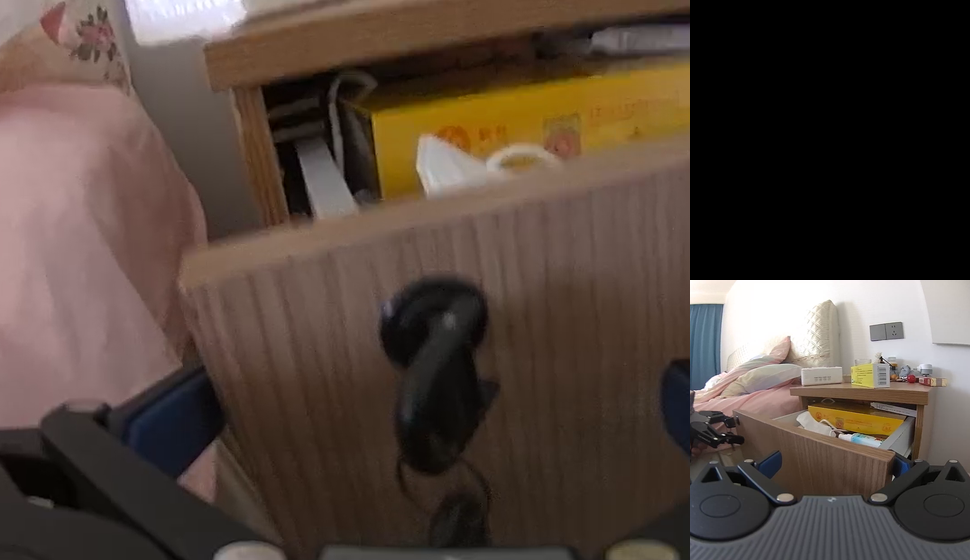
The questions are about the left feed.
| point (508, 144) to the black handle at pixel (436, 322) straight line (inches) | 9.9 |
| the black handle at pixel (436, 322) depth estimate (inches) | 4.9 |
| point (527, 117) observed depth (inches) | 13.7 |
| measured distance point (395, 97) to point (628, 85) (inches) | 5.6 |
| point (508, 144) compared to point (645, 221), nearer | point (645, 221) |
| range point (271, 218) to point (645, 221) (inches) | 9.5 |
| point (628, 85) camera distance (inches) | 14.1 |
